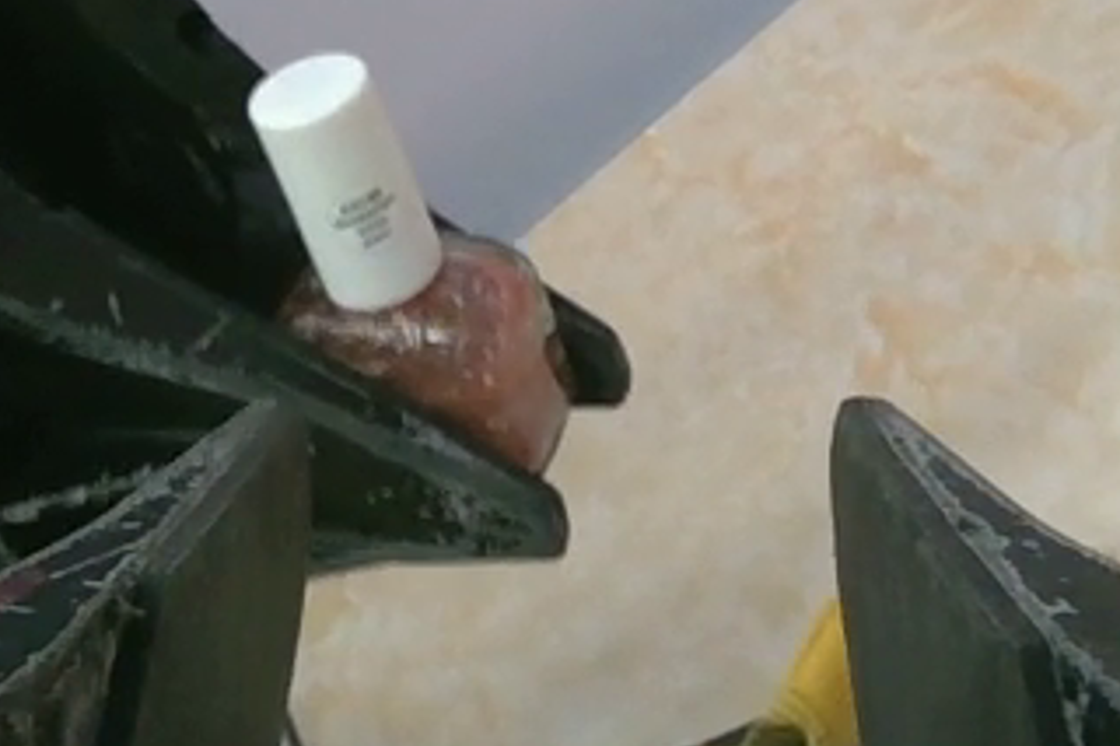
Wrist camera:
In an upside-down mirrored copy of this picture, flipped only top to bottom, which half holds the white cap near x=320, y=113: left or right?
Left.
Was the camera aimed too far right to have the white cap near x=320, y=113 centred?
Yes.
